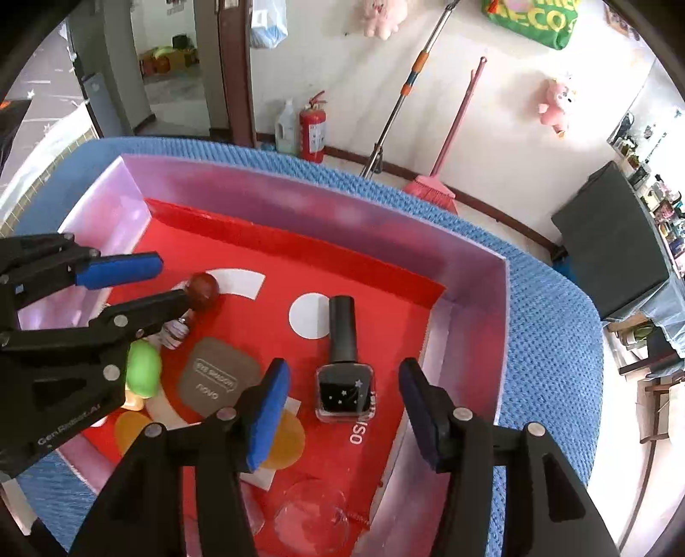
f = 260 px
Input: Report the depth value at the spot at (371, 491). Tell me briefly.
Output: The spot at (371, 491) sits 129 millimetres from the camera.
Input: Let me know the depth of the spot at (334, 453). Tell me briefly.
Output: Seen from the camera, the spot at (334, 453) lies at a depth of 138 millimetres.
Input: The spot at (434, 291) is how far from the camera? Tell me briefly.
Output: The spot at (434, 291) is at a depth of 163 millimetres.
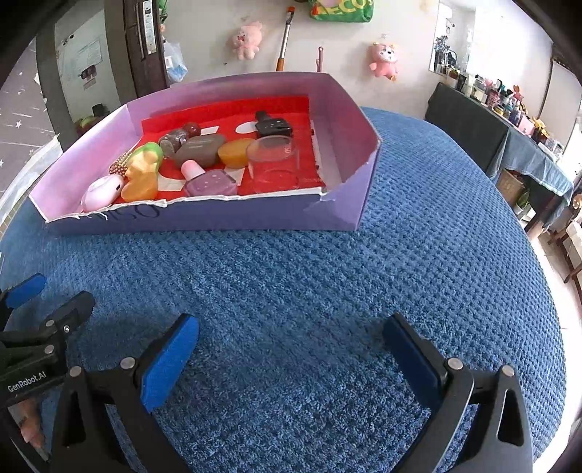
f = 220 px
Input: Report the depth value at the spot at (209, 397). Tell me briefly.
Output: The spot at (209, 397) sits 82 millimetres from the camera.
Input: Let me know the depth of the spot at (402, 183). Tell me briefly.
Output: Seen from the camera, the spot at (402, 183) lies at a depth of 174 millimetres.
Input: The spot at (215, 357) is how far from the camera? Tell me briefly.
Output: The spot at (215, 357) is at a depth of 94 millimetres.
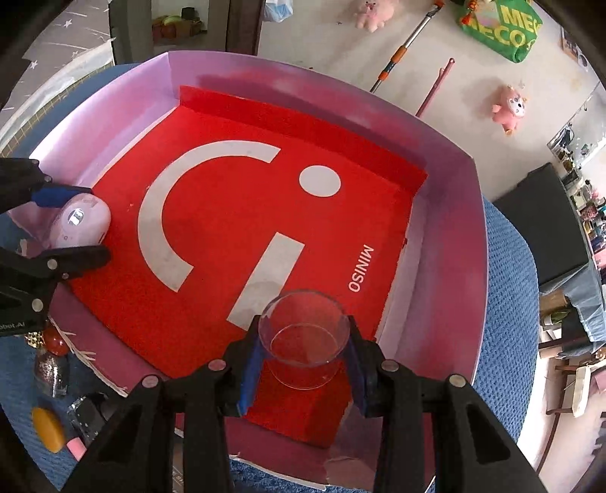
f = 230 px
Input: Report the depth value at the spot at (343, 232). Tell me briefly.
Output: The spot at (343, 232) sits 152 millimetres from the camera.
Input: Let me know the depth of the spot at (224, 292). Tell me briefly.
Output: Seen from the camera, the spot at (224, 292) lies at a depth of 124 millimetres.
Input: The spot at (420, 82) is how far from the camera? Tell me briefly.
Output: The spot at (420, 82) is at a depth of 703 millimetres.
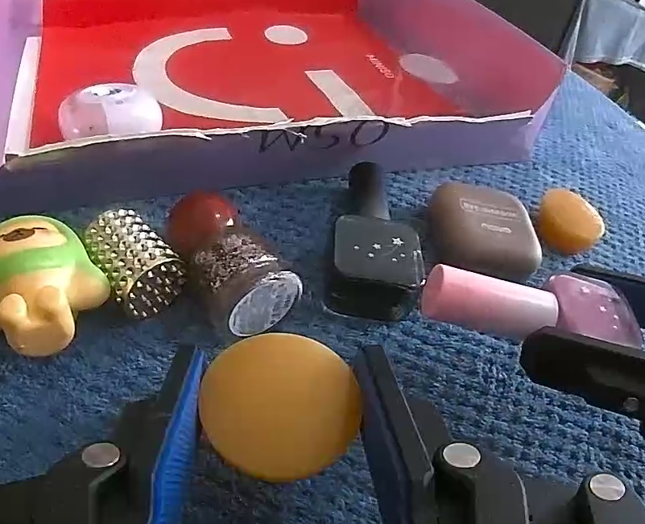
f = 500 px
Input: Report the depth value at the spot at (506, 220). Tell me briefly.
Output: The spot at (506, 220) sits 197 millimetres from the camera.
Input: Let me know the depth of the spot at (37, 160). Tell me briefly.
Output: Seen from the camera, the spot at (37, 160) lies at a depth of 138 millimetres.
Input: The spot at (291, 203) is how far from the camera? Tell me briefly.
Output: The spot at (291, 203) is at a depth of 198 millimetres.
